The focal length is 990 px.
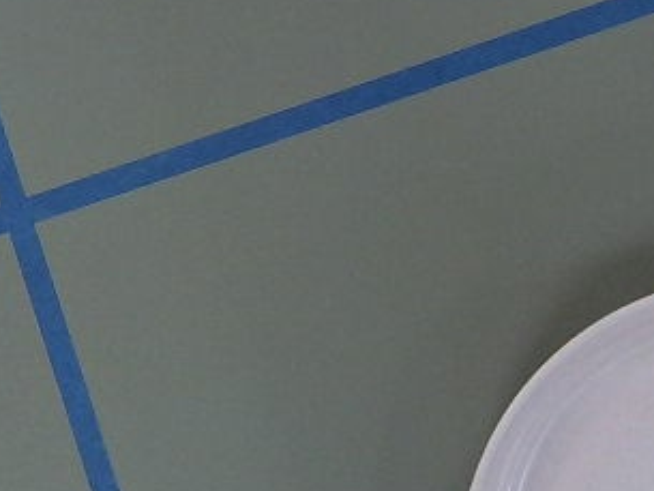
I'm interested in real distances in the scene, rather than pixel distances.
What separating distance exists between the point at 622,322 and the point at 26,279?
0.215m

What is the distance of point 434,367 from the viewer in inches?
14.45

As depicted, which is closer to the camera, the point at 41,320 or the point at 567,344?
the point at 567,344

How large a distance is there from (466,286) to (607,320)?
53mm

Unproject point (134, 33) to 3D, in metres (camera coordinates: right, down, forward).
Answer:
(-0.072, -0.079, 0.364)

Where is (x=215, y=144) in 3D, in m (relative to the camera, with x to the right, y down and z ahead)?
(-0.041, -0.037, 0.366)

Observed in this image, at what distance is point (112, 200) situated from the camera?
0.370 m

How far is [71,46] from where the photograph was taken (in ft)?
1.201

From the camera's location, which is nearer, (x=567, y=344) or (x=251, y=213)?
(x=567, y=344)

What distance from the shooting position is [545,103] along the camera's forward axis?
356mm

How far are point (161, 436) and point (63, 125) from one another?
0.395ft

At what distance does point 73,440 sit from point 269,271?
0.096 m

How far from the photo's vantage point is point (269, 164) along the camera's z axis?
365 millimetres

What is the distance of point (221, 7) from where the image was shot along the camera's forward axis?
1.184 feet

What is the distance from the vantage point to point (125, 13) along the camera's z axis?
14.31 inches

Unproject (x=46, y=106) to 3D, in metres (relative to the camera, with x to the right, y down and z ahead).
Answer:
(-0.104, -0.052, 0.369)

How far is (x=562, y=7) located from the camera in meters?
0.353

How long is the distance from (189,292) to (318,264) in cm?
4.9

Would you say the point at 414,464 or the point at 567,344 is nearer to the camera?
the point at 567,344

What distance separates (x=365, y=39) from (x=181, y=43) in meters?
0.068

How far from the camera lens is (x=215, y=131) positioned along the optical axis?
36.5 cm
